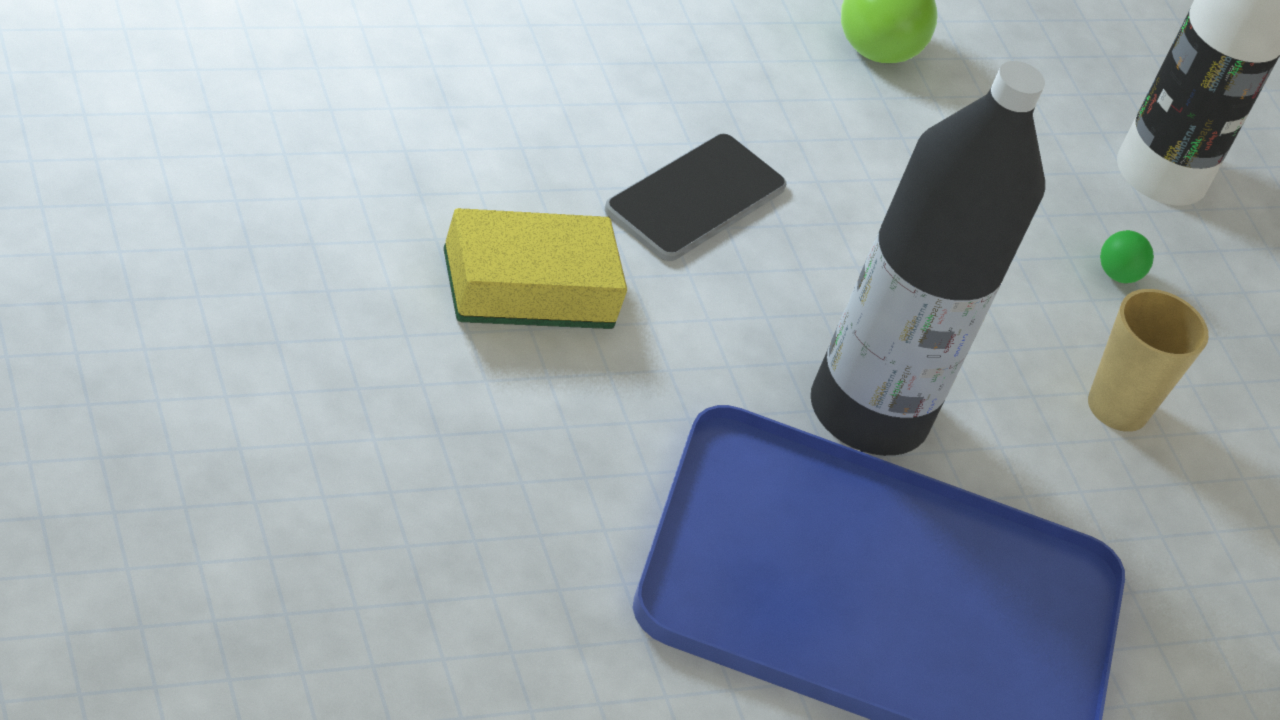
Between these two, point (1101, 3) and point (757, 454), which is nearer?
point (757, 454)

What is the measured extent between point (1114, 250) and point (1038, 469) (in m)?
0.222

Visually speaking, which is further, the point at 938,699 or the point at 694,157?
the point at 694,157

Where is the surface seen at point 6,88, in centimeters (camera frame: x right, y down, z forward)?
(-44.2, -19.0, 201.9)

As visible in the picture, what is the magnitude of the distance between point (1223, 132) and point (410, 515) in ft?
2.447

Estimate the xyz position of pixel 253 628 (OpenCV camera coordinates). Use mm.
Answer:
(-234, 163, 1752)

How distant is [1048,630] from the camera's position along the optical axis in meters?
1.911

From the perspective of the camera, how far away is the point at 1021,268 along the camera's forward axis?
2161 millimetres

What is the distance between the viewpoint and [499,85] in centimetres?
215.4

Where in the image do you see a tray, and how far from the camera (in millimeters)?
[874, 582], 1901 millimeters

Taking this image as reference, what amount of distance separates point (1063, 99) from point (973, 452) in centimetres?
42.2

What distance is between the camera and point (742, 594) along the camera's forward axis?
186.5 centimetres

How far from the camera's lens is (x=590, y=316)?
78.40 inches

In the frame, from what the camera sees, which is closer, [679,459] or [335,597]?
[335,597]

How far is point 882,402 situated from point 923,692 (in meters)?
0.212

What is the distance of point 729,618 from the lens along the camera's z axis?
6.065ft

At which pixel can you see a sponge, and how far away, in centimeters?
(534, 269), 197.0 centimeters

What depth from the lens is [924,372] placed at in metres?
1.929

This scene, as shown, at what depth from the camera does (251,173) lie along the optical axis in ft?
6.635
